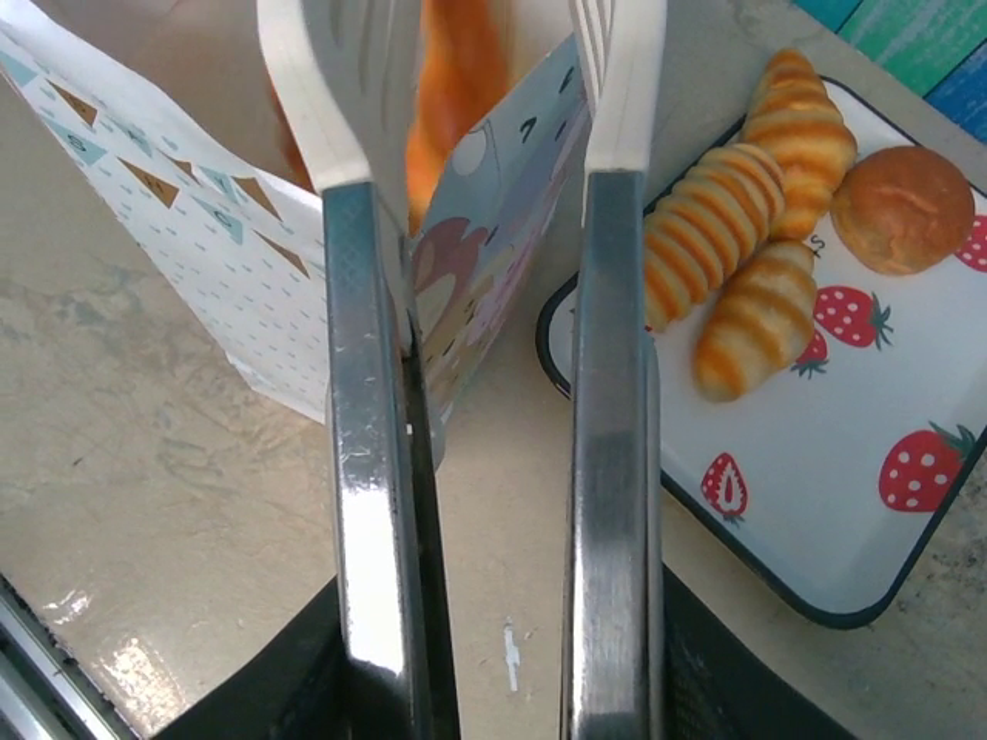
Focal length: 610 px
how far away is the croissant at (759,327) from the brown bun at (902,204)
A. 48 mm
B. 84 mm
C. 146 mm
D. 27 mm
C.
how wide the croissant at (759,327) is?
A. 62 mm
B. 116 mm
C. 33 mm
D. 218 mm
A.
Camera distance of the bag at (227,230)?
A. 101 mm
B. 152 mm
B.
